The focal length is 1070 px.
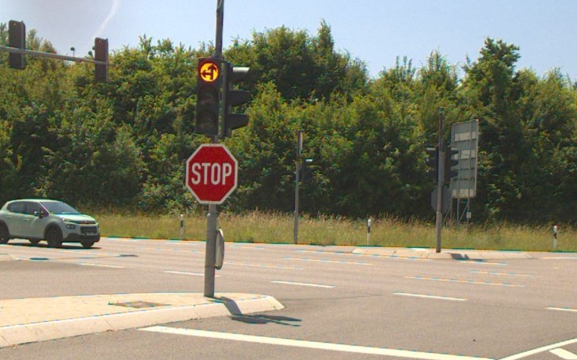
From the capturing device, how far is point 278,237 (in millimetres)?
42800

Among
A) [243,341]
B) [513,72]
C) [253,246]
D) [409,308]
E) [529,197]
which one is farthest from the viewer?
[513,72]

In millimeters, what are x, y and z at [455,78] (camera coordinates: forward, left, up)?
(68125, -10574, 6163)

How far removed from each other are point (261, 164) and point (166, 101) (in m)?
9.62

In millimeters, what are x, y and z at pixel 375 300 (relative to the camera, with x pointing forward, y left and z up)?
(18976, -1544, -2047)

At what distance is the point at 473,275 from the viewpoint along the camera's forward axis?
26.5m

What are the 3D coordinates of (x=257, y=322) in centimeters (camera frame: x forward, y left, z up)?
(1453, 42, -186)

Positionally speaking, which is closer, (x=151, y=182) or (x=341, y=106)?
(x=151, y=182)

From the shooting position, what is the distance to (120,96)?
6628 centimetres

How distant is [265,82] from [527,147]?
56.5 ft

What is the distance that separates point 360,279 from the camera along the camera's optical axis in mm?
23968

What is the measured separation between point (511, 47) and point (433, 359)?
5736 centimetres

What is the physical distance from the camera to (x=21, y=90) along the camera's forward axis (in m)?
64.5

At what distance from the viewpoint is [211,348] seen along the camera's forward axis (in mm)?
11667

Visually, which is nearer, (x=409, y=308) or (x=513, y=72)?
(x=409, y=308)

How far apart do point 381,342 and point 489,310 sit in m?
5.83

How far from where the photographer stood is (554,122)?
210ft

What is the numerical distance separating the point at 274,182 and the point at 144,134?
970cm

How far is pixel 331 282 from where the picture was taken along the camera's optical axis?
74.9 feet

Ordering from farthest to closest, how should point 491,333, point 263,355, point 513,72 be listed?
point 513,72, point 491,333, point 263,355

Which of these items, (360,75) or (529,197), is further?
(360,75)

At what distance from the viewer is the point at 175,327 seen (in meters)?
13.6

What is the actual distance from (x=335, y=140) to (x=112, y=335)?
47.1m
